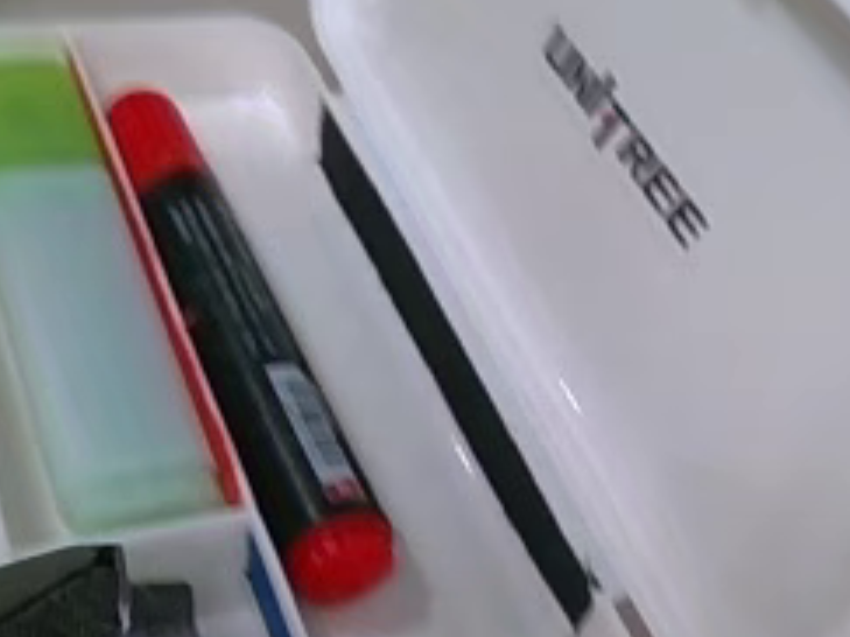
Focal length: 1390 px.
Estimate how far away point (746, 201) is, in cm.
20.7
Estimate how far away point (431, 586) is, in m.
0.229
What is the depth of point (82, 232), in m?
0.251
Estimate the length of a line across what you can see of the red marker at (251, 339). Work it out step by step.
Actual size: about 1.5 cm
Endpoints: (205, 363), (284, 324)
Size in pixels = sqrt((284 - 205)^2 + (363 - 324)^2) = 88 px
